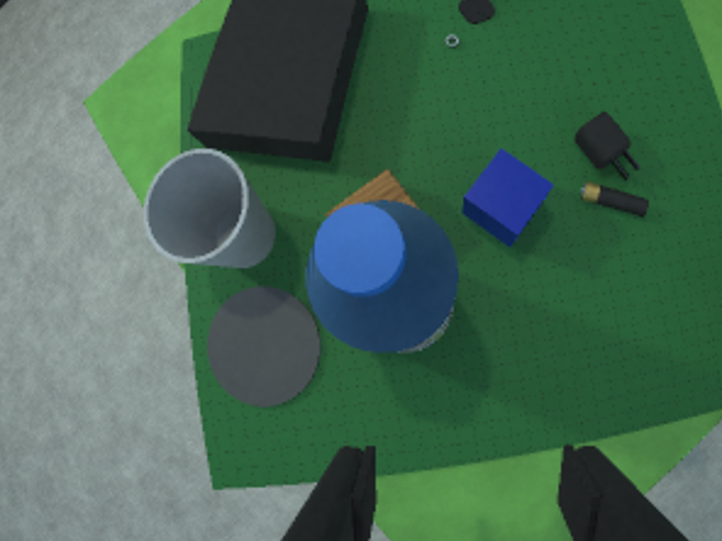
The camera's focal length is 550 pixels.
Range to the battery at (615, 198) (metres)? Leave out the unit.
0.363
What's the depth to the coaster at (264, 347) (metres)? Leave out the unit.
0.396
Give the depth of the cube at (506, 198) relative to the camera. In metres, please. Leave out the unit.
0.346
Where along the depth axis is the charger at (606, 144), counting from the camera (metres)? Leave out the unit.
0.357
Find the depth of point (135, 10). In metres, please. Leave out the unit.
1.202
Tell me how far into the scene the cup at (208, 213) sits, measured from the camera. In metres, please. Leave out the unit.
0.399
